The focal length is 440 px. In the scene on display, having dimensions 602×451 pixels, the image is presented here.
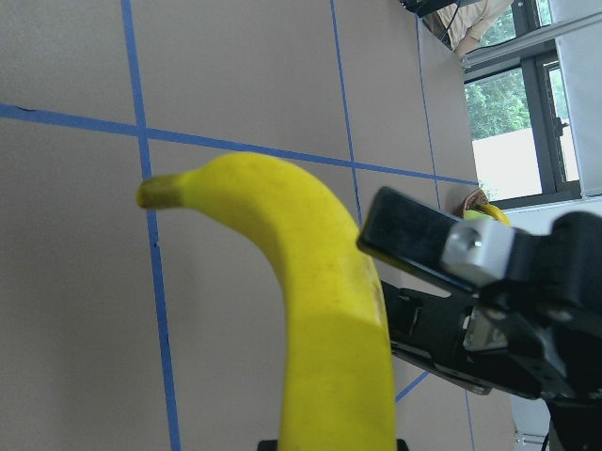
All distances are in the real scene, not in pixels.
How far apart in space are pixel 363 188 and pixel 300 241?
58.4 cm

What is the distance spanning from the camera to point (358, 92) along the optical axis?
2.522ft

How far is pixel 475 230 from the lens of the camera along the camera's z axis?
0.144 metres

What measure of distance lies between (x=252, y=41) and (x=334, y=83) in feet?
0.631

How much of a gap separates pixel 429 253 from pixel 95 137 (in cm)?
31.5

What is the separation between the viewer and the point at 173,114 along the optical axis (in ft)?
1.414

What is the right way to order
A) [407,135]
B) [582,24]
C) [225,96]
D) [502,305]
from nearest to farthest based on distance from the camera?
[502,305] < [225,96] < [407,135] < [582,24]

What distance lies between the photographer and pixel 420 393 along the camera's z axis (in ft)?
2.704

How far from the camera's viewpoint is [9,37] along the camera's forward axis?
317mm

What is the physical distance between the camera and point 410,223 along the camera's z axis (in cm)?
14.9

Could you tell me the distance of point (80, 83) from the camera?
1.171ft

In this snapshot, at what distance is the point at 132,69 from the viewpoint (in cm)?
39.9

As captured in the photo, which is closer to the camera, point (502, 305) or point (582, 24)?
point (502, 305)

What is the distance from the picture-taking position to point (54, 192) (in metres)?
0.330

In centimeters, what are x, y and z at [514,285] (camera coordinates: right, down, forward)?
(6.9, 1.9, 14.1)

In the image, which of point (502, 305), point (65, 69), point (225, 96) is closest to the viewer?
point (502, 305)

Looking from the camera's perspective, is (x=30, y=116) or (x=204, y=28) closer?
(x=30, y=116)

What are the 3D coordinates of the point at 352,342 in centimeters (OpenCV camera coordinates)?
(1.7, 3.9, 14.8)

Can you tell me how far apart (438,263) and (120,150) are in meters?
0.319

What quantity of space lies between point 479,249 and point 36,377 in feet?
1.016

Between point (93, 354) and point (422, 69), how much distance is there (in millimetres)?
992

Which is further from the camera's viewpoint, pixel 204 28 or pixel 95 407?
pixel 204 28

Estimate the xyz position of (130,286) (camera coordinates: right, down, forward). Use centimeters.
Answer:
(-14.5, 5.0, 37.1)
